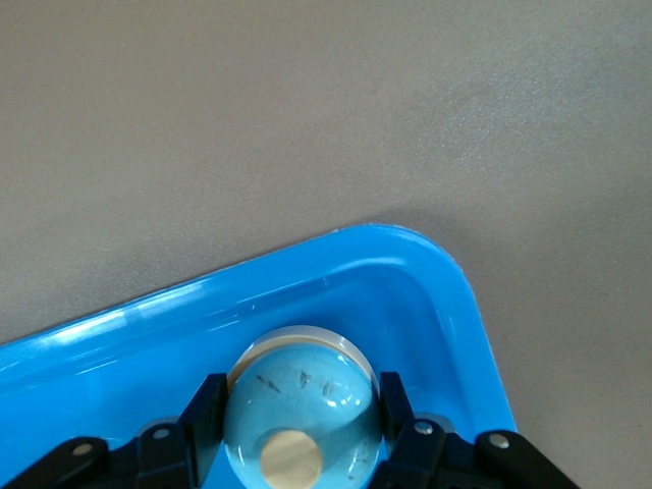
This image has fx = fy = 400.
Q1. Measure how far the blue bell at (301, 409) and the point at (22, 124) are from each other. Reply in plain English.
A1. From the blue bell at (301, 409) to the point at (22, 124) it is 0.173 m.

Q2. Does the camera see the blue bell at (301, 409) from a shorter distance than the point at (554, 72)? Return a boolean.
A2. true

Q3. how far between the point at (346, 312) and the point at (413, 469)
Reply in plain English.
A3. The 3D distance between the point at (346, 312) and the point at (413, 469) comes to 0.086 m.

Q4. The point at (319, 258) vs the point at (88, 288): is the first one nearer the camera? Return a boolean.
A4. true

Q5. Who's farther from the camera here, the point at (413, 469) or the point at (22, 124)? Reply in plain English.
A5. Out of the point at (413, 469) and the point at (22, 124), the one further from the camera is the point at (22, 124).

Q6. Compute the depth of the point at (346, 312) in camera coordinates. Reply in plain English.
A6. In camera coordinates, the point at (346, 312) has a depth of 0.171 m.

